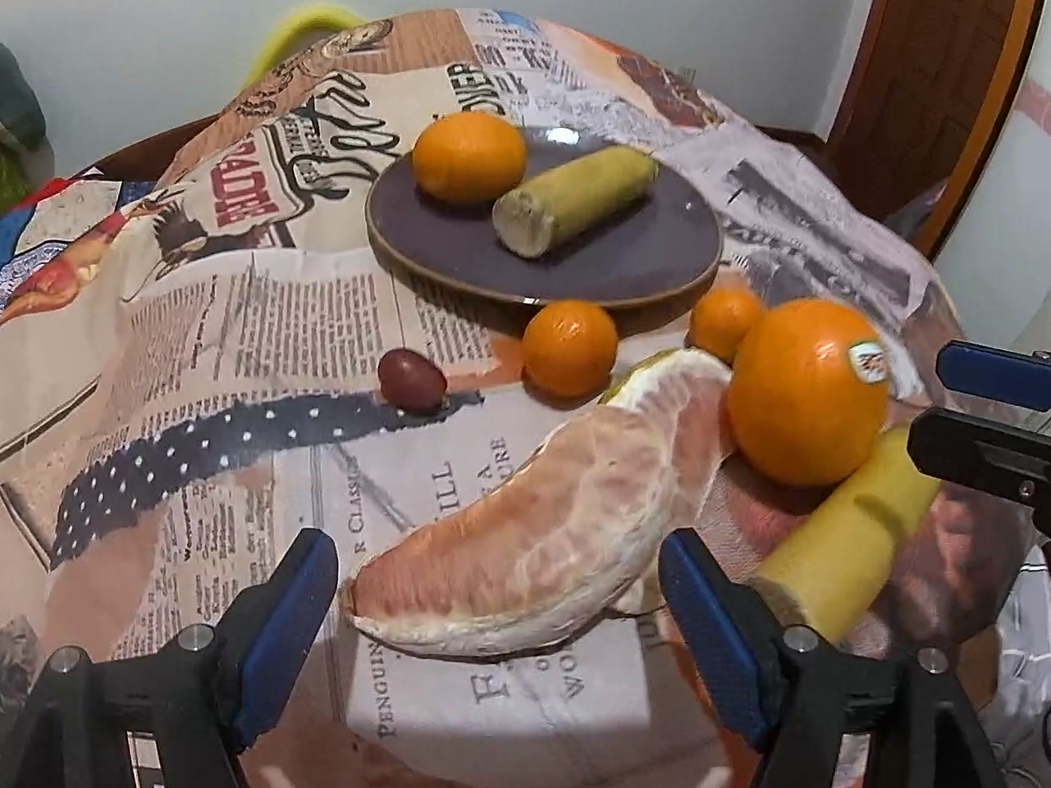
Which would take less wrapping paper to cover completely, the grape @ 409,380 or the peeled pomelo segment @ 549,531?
the grape
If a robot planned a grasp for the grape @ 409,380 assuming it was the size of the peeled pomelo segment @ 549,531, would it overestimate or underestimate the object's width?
overestimate
